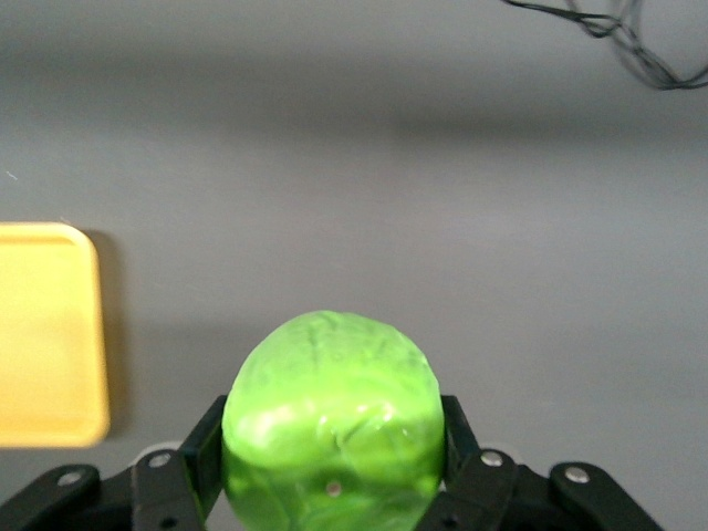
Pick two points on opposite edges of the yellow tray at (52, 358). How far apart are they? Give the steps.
True size ≈ 27.3 cm
Edges: (54, 224), (54, 446)
Apparent size = 446 - 224 = 222 px
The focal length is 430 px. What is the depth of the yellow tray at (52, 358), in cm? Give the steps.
Distance = focal length * true size / apparent size = 430 * 27.3 / 222 = 52.9 cm
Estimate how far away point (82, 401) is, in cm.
52.8
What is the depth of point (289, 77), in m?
0.486
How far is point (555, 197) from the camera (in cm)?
49.6
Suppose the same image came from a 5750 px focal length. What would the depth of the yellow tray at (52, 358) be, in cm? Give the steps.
Distance = focal length * true size / apparent size = 5750 * 27.3 / 222 = 707.1 cm
